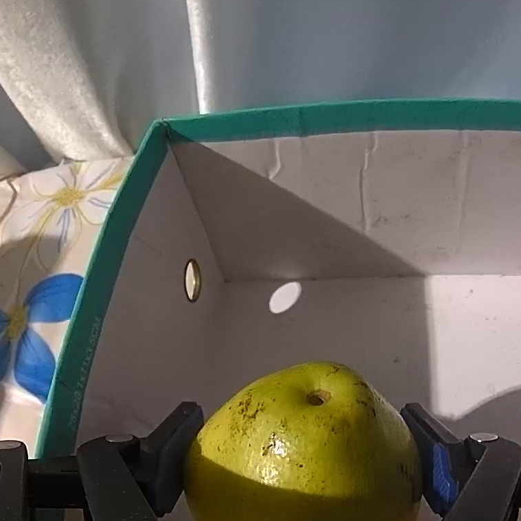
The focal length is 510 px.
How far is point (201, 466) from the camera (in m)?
0.11
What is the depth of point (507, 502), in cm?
7.4
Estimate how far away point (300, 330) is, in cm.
25.0
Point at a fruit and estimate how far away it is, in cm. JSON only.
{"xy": [306, 464], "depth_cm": 9.7}
